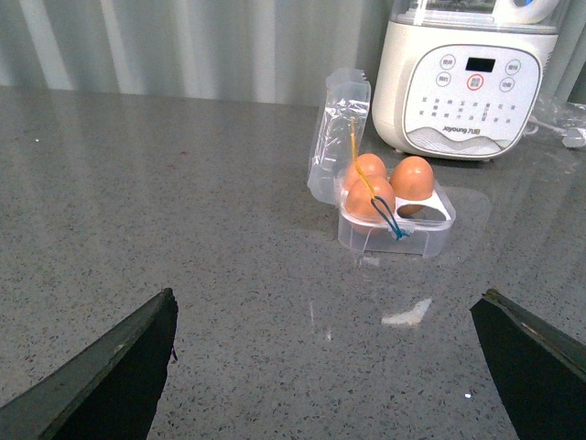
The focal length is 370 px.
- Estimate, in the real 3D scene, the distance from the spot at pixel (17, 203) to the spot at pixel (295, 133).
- 38.6cm
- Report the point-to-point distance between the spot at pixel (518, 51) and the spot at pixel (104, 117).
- 61.4cm
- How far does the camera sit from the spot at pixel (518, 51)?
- 41.2cm
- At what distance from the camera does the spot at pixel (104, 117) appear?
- 61.9cm
